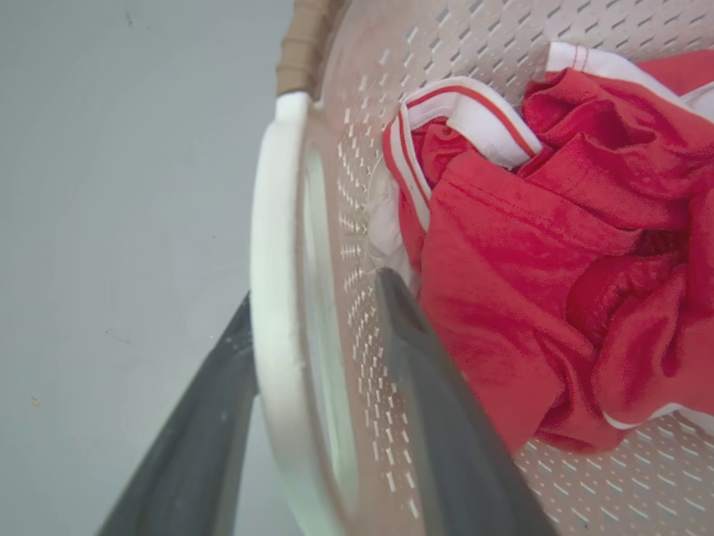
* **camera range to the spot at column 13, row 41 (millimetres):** 277
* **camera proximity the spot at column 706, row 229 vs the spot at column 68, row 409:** spot at column 706, row 229
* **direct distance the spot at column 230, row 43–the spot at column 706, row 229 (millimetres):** 312
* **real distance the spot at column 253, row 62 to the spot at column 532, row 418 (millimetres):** 294
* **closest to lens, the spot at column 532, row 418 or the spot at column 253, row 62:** spot at column 532, row 418
